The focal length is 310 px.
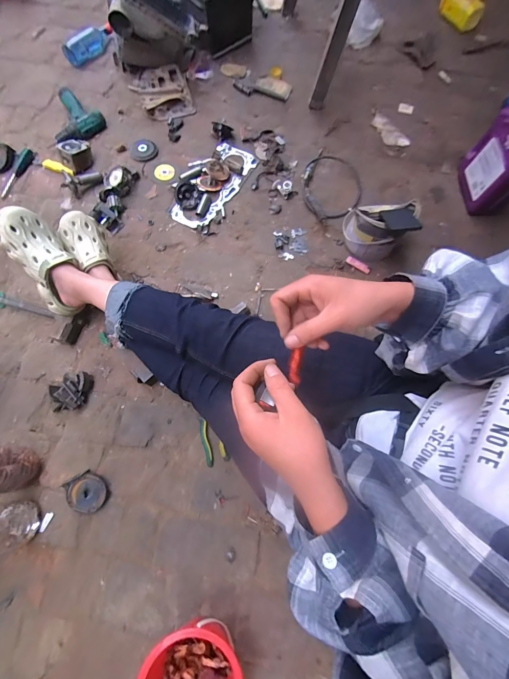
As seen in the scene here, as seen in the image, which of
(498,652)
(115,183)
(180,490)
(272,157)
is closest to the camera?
(498,652)

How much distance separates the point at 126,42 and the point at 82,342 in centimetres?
90.1

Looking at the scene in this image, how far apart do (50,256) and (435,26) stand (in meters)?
1.538

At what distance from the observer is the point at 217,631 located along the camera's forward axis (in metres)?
0.572

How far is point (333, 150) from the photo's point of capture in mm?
1017

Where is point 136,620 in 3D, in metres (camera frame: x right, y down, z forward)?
(-0.250, 0.595, 0.652)

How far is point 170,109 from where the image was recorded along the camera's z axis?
39.44 inches

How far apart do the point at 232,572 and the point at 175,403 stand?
1.337 feet

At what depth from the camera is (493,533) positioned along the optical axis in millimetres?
176

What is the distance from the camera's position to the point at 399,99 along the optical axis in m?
1.090

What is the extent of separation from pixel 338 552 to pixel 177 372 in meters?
0.464

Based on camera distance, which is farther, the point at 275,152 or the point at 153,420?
the point at 275,152

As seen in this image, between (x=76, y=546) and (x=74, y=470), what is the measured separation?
16.1 centimetres

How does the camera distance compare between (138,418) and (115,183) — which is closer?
(138,418)

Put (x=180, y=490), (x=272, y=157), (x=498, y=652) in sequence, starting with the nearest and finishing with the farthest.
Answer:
1. (x=498, y=652)
2. (x=180, y=490)
3. (x=272, y=157)

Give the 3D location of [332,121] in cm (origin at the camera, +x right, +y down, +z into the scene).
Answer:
(26.8, -75.0, 106.2)

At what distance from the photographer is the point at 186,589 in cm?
67.3

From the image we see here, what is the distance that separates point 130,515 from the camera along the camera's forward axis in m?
0.713

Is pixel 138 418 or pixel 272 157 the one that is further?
pixel 272 157

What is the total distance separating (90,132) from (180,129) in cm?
27.8

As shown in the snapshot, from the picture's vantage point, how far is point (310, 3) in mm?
1123

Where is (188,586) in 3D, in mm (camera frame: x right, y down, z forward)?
(-145, 539, 674)

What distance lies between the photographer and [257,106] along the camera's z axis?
3.369ft
